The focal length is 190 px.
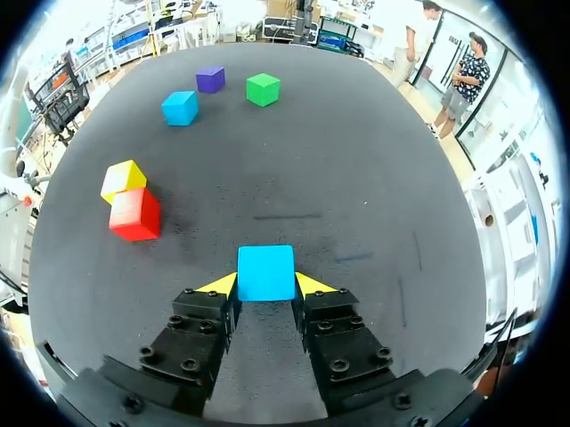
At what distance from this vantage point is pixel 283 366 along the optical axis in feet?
0.303

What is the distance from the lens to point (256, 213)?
0.466 feet

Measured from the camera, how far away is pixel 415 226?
0.486ft

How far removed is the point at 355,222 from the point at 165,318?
16.4 centimetres

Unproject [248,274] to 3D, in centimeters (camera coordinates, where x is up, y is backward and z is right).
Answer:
(-3.5, -9.5, -1.3)

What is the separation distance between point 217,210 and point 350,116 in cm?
20.5

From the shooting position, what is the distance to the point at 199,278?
0.116 m

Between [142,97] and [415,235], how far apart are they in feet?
1.363

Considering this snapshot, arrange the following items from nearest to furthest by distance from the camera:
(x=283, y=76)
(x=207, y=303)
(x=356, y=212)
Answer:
(x=207, y=303), (x=356, y=212), (x=283, y=76)

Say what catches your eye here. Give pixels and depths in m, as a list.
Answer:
- blue cube (266, 271): 0.095 m
- red cube (134, 214): 0.101 m

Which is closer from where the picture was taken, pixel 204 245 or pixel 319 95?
pixel 204 245

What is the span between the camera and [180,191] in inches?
5.69

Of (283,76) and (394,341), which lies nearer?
(394,341)

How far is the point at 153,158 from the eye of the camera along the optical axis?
0.159 m

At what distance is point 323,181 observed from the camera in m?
0.161

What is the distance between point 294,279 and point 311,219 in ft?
0.198

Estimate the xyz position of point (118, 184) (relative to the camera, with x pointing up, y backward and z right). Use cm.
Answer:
(1.8, -11.0, -12.1)

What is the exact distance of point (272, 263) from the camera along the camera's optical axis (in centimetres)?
9.7
